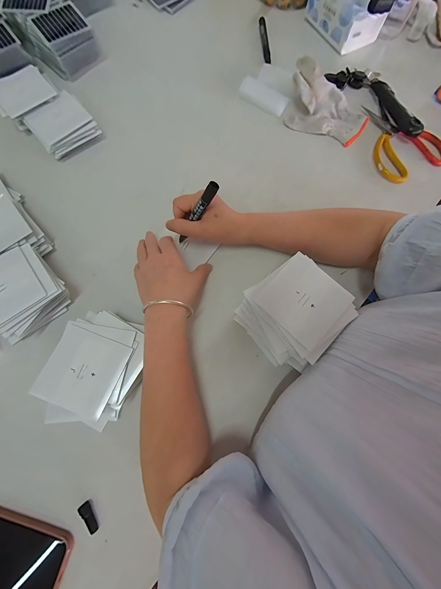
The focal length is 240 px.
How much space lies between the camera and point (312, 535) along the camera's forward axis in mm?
165

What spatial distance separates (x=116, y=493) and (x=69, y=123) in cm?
58.6

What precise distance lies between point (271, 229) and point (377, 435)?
267mm

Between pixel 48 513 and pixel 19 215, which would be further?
pixel 19 215

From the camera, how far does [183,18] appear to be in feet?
1.71

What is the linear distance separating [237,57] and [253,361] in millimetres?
630

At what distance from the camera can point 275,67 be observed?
0.48 m

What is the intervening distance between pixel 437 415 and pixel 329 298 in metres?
0.15

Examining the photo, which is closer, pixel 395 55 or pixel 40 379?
pixel 40 379

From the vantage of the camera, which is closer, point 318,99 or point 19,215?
point 19,215

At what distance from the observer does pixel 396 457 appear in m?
0.17

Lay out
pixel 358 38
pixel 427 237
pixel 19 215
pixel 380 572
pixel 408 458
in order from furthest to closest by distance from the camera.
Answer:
pixel 358 38, pixel 19 215, pixel 427 237, pixel 408 458, pixel 380 572

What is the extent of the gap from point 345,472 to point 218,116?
668mm

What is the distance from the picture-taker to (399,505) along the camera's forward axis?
148mm

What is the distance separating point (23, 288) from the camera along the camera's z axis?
0.32m

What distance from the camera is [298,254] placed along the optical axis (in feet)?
1.01

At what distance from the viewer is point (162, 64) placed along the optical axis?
532mm

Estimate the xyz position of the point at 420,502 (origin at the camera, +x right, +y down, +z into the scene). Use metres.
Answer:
(0.121, 0.125, 0.143)

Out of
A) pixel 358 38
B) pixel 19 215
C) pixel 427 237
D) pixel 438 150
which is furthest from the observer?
pixel 358 38

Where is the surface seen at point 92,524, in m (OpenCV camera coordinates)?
(-0.157, 0.282, 0.292)

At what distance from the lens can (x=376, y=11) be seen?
0.46 metres

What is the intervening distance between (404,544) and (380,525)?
1.2cm

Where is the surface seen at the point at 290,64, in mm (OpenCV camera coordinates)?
(142, -464, 482)
